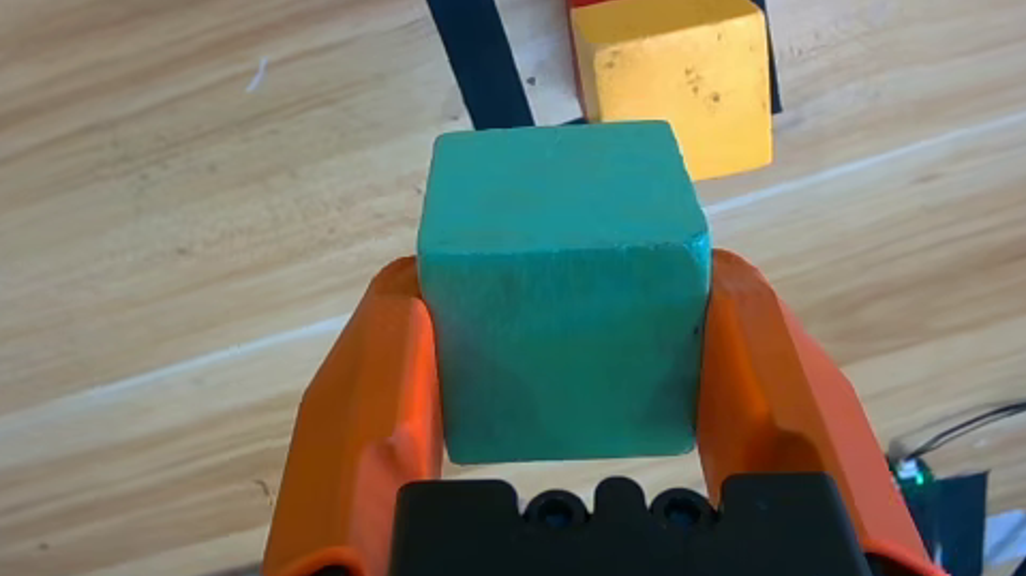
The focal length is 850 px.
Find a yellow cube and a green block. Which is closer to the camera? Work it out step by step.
Yellow cube: at (675, 54), depth ≈ 19.3 cm
Green block: at (562, 240), depth ≈ 12.4 cm
Depths: 12.4 < 19.3
Closer: green block
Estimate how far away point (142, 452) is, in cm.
34.6
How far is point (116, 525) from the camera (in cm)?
36.6
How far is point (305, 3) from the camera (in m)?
0.261
